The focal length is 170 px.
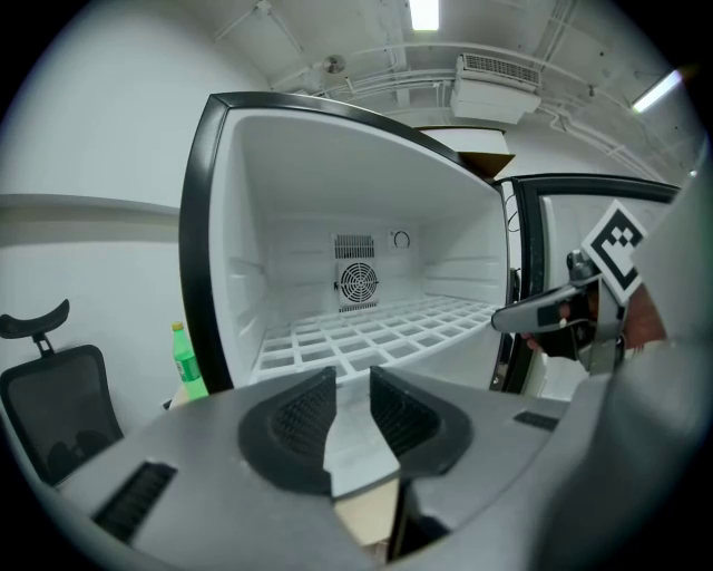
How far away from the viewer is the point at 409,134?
13.1 cm

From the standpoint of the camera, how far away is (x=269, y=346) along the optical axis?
0.503ft

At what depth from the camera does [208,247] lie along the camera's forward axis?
0.257 ft

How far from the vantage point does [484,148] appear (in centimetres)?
15.3

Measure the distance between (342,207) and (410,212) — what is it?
0.140 m

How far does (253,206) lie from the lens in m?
0.166

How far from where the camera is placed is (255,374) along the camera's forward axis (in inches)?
4.51

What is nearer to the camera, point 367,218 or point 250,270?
point 250,270

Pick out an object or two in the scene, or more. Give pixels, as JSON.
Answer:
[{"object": "green bottle", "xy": [187, 364]}]

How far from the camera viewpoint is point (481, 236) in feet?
0.845

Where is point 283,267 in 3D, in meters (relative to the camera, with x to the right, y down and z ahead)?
(-0.128, -0.029, 0.281)

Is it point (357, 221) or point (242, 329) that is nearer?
point (242, 329)

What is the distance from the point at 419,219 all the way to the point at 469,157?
0.186 meters

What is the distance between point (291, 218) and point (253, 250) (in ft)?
0.447

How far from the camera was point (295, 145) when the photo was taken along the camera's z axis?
11.9 cm

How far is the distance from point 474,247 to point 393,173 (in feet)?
0.684

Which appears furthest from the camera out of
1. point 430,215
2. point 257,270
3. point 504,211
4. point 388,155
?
point 430,215

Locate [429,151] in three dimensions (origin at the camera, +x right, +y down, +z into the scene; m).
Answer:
(0.079, -0.143, 0.145)
